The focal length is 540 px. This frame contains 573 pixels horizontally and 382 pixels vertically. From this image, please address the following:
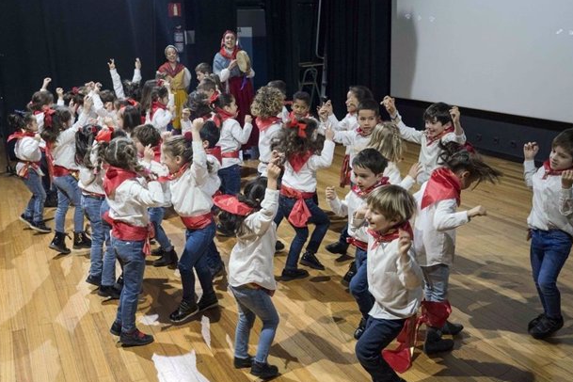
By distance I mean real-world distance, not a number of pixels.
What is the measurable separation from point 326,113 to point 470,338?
73.7 inches

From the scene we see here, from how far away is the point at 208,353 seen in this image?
3.01m

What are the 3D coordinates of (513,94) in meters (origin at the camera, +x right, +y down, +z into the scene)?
(2.80, -1.19, 6.64)

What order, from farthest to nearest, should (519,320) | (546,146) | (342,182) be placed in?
1. (546,146)
2. (342,182)
3. (519,320)

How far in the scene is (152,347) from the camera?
10.1ft

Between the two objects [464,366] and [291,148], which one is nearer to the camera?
[464,366]

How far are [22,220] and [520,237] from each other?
4626 millimetres

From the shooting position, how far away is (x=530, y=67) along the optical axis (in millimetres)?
6378

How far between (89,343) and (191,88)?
621cm

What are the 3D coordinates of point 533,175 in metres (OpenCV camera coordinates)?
(1.36, -0.09, 2.96)

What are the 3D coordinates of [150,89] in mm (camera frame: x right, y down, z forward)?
(-1295, -961, 5173)

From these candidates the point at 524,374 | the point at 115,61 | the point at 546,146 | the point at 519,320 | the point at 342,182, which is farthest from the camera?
the point at 115,61

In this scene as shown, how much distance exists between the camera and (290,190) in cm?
372

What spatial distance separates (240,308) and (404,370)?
0.86m

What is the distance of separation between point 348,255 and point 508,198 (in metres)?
2.23

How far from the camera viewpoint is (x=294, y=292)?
369 centimetres

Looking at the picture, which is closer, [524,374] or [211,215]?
[524,374]

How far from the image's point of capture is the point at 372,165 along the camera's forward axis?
8.99 ft

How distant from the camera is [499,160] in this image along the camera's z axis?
276 inches

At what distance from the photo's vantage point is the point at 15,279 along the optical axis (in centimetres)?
403

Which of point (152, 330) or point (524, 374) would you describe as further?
point (152, 330)

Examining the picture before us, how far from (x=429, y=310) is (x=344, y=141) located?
62.5 inches

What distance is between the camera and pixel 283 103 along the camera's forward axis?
14.1 feet
